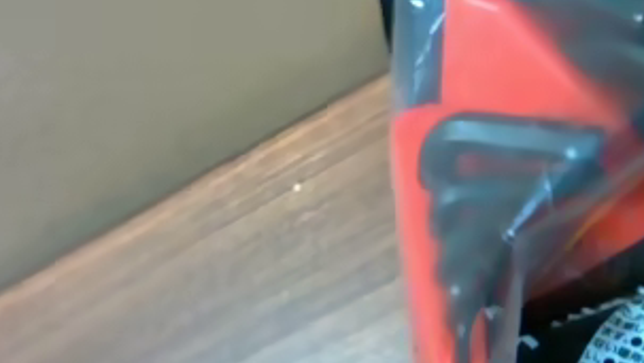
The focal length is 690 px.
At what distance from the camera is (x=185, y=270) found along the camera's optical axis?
0.362 meters

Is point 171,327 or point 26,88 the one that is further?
point 171,327

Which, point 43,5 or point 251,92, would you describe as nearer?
point 43,5

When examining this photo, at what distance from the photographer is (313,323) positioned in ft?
1.019

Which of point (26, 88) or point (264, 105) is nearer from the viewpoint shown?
point (26, 88)

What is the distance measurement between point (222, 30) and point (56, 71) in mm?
69

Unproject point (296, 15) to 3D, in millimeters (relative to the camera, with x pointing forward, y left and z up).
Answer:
(312, 10, 73)

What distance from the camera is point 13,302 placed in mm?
427

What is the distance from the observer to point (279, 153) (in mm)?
355

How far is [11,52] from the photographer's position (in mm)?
299

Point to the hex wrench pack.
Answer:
(634, 141)

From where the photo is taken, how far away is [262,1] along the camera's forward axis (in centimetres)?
30.1

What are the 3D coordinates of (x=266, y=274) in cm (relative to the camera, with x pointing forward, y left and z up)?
(33.4, 2.4, -4.3)

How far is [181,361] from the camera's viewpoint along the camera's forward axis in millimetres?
344

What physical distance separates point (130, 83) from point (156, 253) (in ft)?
0.312

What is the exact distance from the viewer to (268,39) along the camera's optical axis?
32.0 centimetres

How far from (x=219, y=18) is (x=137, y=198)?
134 millimetres

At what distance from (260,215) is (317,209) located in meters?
0.033
